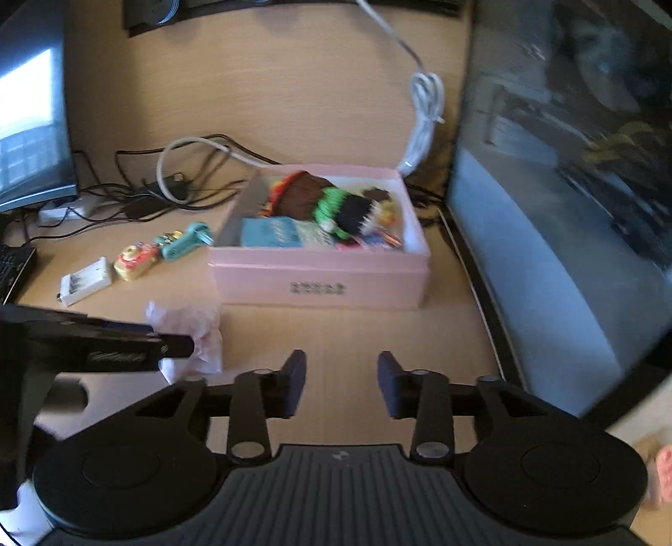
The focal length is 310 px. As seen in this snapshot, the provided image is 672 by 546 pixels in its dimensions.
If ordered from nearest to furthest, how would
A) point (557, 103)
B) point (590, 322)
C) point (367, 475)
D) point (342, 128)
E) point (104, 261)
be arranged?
1. point (367, 475)
2. point (590, 322)
3. point (557, 103)
4. point (104, 261)
5. point (342, 128)

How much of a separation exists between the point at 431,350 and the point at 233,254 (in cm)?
20.7

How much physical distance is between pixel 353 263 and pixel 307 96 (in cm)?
30.1

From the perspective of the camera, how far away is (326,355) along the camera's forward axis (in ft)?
0.930

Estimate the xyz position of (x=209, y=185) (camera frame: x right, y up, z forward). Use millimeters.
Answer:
(-236, 175, 512)

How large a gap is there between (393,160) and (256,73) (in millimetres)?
260

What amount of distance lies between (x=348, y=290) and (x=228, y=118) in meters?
0.355

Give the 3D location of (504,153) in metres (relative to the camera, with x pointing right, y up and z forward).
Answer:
(0.163, 0.130, 0.264)

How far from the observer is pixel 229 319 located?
30.8cm

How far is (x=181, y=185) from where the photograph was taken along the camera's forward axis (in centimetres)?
46.7

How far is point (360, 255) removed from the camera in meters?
0.283

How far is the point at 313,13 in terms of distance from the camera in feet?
1.064

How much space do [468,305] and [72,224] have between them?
697 millimetres

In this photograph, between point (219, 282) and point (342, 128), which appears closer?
point (219, 282)

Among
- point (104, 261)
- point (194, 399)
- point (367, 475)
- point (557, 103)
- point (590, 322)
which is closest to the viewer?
point (367, 475)

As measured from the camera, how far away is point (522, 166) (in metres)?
0.235

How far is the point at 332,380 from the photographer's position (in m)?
0.265

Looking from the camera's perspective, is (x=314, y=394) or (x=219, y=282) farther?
(x=219, y=282)

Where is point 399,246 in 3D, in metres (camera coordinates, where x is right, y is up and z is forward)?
(0.070, 0.044, 0.371)

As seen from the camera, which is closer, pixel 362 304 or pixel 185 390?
pixel 185 390

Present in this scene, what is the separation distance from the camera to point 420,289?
31.1cm

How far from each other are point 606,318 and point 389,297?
0.212 metres

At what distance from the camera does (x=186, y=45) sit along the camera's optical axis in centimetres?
34.4
